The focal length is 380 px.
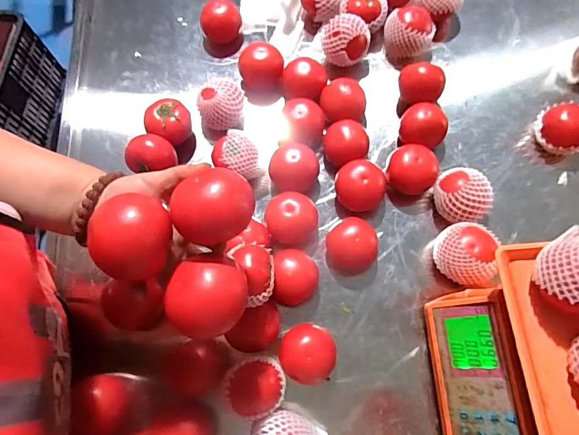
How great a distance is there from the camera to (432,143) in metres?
0.544

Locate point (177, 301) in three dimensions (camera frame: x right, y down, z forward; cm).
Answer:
(-9.1, 6.8, 31.2)

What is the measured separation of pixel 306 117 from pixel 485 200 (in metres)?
0.262

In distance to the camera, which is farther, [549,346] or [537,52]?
[537,52]

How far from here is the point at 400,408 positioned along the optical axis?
18.26 inches

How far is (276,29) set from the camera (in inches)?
25.13

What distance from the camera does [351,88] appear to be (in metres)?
0.553

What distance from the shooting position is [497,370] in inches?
15.87

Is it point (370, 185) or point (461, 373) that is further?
point (370, 185)

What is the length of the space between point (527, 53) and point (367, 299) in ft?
1.588

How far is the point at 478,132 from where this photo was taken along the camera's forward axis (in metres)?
0.574

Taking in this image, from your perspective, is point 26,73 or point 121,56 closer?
point 121,56

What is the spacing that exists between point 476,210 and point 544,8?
0.426 meters

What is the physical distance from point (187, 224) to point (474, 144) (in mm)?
452

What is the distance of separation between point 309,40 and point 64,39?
5.047 ft

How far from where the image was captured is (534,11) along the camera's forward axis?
650 millimetres

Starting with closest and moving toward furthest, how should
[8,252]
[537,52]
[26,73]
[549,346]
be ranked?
[8,252], [549,346], [537,52], [26,73]

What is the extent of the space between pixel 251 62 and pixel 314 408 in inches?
19.04

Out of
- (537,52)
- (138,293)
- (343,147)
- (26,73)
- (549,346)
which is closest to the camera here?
(549,346)

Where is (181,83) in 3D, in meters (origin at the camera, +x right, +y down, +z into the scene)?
(-0.174, -0.215, 0.620)

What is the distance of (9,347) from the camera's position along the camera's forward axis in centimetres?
23.7

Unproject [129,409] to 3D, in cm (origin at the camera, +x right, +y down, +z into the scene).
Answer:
(-18.7, 22.4, 44.9)

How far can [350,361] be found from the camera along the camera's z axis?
1.563 feet
